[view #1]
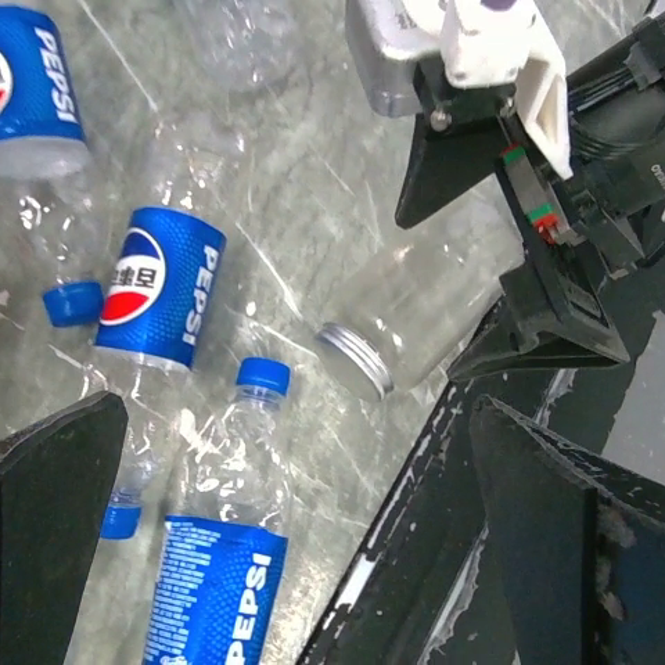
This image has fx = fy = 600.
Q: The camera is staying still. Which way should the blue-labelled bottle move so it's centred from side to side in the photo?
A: right
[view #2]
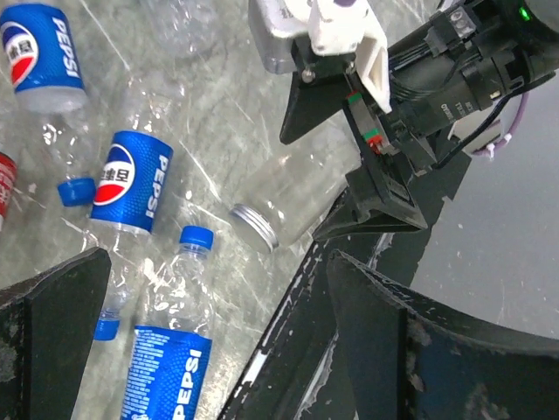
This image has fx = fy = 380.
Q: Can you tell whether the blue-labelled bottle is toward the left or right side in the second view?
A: left
